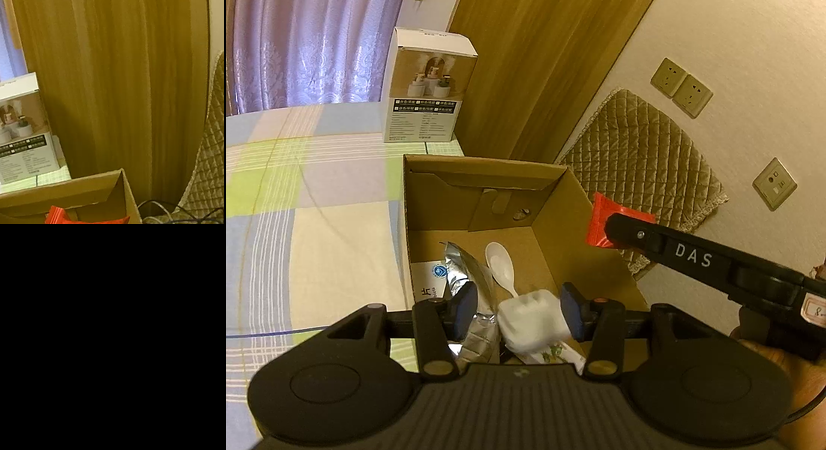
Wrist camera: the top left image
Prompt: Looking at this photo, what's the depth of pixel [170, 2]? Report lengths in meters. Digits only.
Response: 0.655

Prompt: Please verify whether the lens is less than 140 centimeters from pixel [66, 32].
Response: yep

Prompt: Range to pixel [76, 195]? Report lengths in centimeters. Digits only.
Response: 31.5

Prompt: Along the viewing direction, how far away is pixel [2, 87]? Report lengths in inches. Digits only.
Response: 19.7

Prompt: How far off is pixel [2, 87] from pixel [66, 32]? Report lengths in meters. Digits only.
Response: 0.201

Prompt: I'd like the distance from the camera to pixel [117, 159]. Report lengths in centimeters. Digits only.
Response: 78.5

